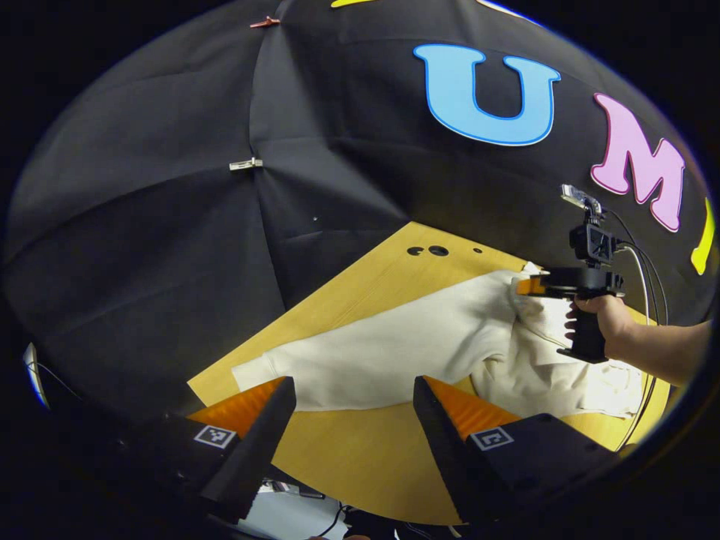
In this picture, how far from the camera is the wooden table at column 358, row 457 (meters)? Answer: Looks like 0.202m.
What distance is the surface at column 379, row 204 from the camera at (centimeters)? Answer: 72.6cm or so.
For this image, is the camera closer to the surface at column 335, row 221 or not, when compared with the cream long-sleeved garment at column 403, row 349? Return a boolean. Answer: false
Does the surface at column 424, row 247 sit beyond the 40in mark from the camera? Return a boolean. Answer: false
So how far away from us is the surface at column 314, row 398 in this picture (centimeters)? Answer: Roughly 26.8cm from the viewpoint.
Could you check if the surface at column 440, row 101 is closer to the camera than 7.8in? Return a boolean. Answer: false
